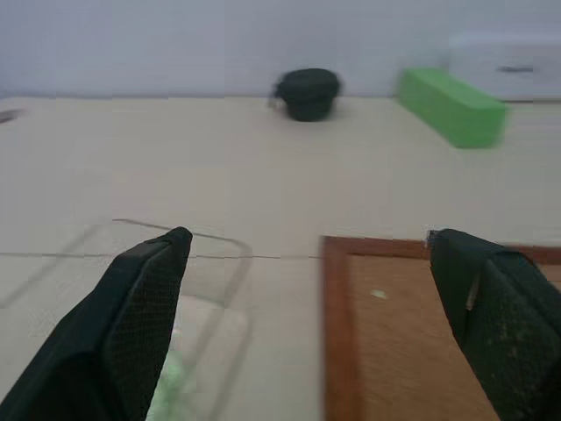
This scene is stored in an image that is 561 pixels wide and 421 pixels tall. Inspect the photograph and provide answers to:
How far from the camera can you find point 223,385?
17.6 cm

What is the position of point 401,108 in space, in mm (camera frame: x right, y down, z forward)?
(189, -162, 536)

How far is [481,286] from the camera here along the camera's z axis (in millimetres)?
73

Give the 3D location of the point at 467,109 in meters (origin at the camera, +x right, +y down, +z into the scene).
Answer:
(0.219, -0.121, 0.401)

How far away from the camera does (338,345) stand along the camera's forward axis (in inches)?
7.24

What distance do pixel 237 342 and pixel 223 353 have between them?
11 millimetres

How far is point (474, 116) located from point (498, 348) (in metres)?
0.410

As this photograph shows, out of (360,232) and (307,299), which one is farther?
(360,232)

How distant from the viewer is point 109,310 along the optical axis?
61mm

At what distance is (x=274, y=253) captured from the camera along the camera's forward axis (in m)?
0.261

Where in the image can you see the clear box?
(211, 254)

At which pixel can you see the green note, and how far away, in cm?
[171, 381], 17.3 cm

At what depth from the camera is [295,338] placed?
20.3cm

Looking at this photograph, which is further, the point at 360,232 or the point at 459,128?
the point at 459,128

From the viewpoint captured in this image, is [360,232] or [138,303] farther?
[360,232]

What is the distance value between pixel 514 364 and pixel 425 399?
0.115 meters

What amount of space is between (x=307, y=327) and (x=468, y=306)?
0.142 m

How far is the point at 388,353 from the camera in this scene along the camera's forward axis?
7.10 inches

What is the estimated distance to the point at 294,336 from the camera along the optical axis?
0.668 feet
